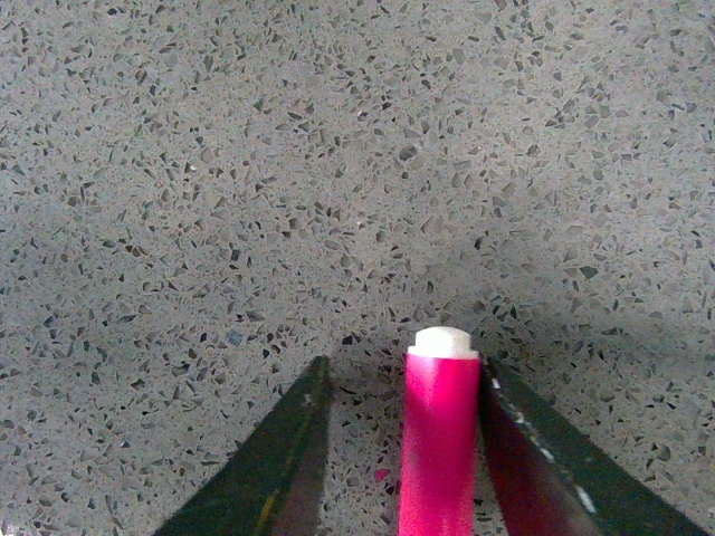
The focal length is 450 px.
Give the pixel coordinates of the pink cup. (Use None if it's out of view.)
None

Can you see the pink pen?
Yes

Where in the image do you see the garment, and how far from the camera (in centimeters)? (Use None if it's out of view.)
None

